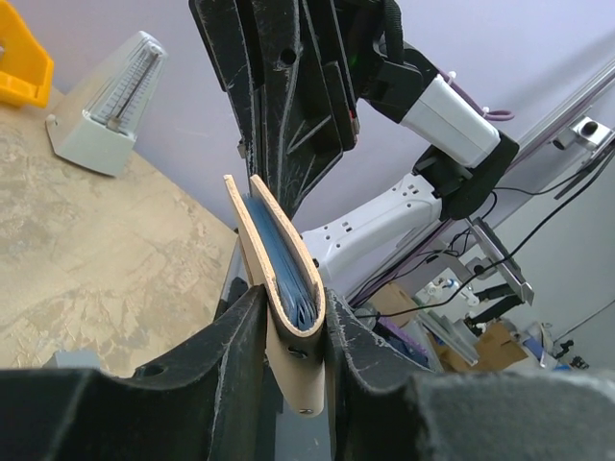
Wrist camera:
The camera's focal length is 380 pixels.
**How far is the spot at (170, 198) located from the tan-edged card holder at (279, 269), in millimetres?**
around 605 millimetres

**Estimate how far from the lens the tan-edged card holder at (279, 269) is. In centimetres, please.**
around 12.6 centimetres

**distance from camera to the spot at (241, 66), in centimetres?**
around 18.4 centimetres

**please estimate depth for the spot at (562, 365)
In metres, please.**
around 2.579 metres

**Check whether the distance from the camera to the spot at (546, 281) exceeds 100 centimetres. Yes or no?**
yes

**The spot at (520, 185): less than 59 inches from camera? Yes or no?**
yes

